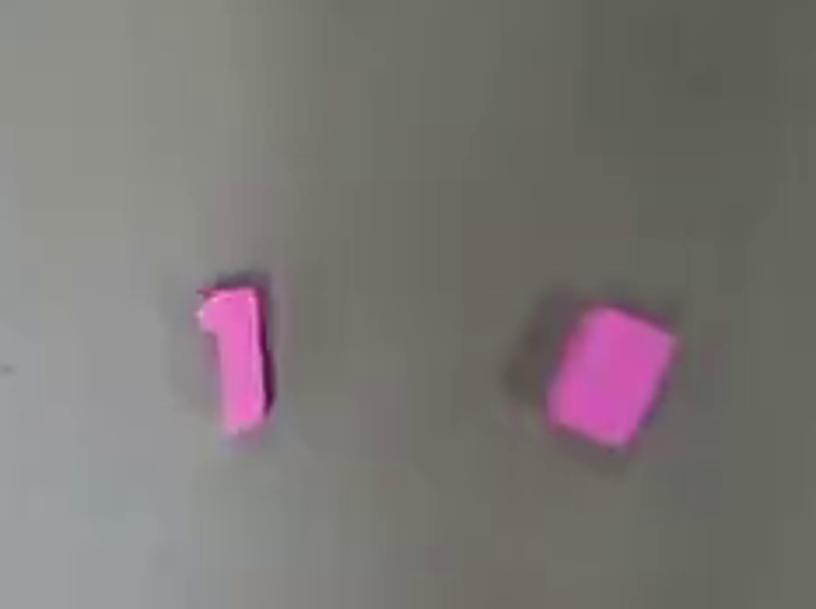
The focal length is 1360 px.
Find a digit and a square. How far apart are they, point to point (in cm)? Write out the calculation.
Digit: at (239, 358), depth: about 36.0 cm
Square: at (607, 372), depth: about 35.7 cm
Gap across the image: about 9.7 cm
Depth gap = 36.0 - 35.7 = 0.3 cm
Distance = sqrt(gap across the image^2 + depth gap^2) = sqrt(9.7^2 + 0.3^2) = 9.7 cm
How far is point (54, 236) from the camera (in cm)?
36.6
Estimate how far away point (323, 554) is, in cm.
38.5
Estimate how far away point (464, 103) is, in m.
0.355
